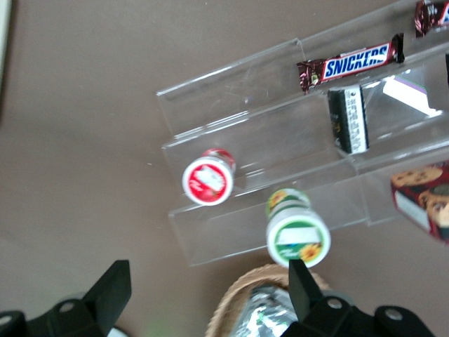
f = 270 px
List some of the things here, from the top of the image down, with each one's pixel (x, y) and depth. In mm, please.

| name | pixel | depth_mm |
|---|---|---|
| brown chocolate bar | [312, 73] | 386 |
| clear acrylic display rack | [255, 107] | 443 |
| black small box | [347, 114] | 300 |
| red cookie box | [421, 194] | 249 |
| white green plastic jar | [295, 230] | 242 |
| woven basket | [229, 309] | 485 |

